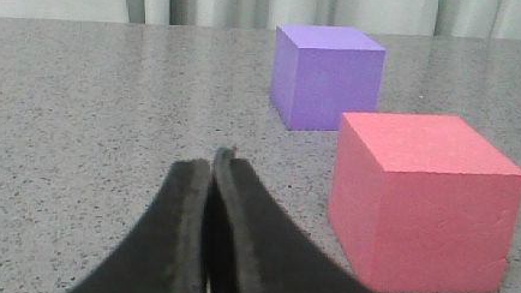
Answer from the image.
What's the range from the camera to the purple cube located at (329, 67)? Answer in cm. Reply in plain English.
The range from the camera to the purple cube located at (329, 67) is 39.1 cm.

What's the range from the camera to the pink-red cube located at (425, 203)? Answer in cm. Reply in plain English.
The range from the camera to the pink-red cube located at (425, 203) is 23.9 cm.

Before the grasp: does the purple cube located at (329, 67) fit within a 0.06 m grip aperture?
No

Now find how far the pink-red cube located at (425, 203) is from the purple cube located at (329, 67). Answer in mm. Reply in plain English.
From the purple cube located at (329, 67) to the pink-red cube located at (425, 203) it is 162 mm.

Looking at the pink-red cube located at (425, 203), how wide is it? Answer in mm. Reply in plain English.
The span of the pink-red cube located at (425, 203) from edge to edge is 83 mm.

